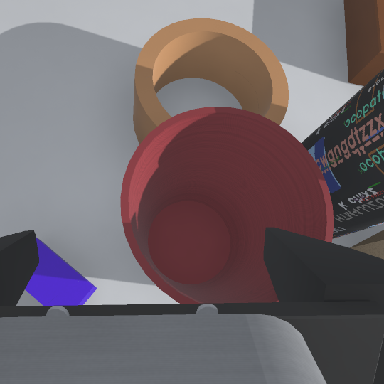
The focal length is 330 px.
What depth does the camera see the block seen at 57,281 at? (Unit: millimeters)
Its depth is about 175 millimeters.
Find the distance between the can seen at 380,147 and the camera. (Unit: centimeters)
That's 13.9 centimeters.
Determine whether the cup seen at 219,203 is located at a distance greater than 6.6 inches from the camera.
Yes
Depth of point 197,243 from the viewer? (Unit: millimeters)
Looks like 218 millimeters.
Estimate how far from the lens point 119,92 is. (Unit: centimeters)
The depth is 24.7 centimeters.
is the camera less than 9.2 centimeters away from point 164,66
No
